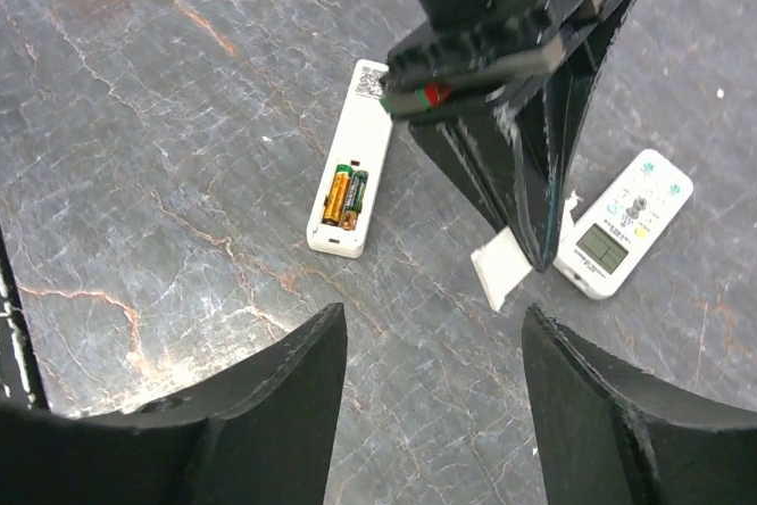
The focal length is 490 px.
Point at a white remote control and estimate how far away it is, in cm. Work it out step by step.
Pixel: (621, 225)
Edges: (596, 201), (650, 247)
Span in pixels = sqrt((650 - 596)**2 + (247 - 201)**2) = 71 px
True span ~ 4.8 cm
Depth = focal length * true span / span in pixels = 490 * 4.8 / 71 = 33.1 cm
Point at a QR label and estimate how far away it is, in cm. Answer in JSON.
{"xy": [366, 89], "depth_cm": 34.7}
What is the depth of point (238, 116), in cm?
34.3
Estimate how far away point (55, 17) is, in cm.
34.8
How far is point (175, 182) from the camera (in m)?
0.315
